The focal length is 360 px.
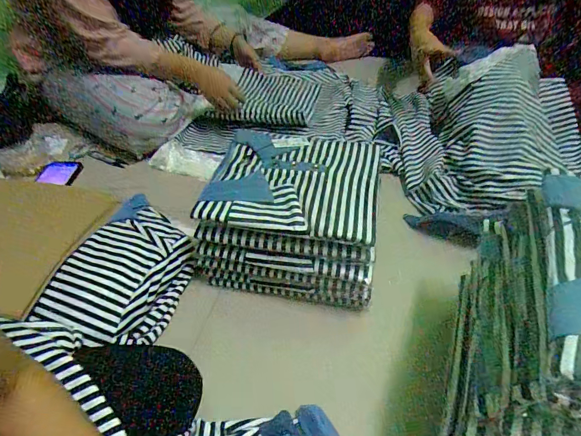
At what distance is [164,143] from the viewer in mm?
815

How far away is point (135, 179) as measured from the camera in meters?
0.87

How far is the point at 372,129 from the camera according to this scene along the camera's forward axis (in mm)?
907

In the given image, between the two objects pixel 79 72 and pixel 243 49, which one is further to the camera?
pixel 243 49

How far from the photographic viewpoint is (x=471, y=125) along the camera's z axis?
0.78 metres

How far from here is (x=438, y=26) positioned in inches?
35.87

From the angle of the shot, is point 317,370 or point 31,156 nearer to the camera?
point 317,370

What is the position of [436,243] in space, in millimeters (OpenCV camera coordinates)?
(287, 51, 707)

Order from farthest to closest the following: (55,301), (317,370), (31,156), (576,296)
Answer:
(31,156) → (317,370) → (55,301) → (576,296)

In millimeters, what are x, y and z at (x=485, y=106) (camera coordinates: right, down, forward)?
(432, -246, 797)

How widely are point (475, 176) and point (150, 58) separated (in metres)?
0.72

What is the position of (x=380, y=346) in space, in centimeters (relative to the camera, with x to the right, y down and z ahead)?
(15.0, 21.5, 60.1)

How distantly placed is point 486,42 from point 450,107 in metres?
0.27

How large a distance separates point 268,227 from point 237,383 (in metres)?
0.31

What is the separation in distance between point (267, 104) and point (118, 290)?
633mm

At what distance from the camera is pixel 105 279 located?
1.735ft

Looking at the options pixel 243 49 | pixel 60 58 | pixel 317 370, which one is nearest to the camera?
pixel 317 370

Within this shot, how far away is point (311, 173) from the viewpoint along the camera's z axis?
57.5cm

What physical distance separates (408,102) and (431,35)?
0.18 meters

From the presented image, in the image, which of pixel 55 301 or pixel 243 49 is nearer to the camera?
pixel 55 301

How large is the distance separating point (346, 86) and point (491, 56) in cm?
39.7

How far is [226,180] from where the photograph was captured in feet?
1.91

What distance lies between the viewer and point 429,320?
576 mm
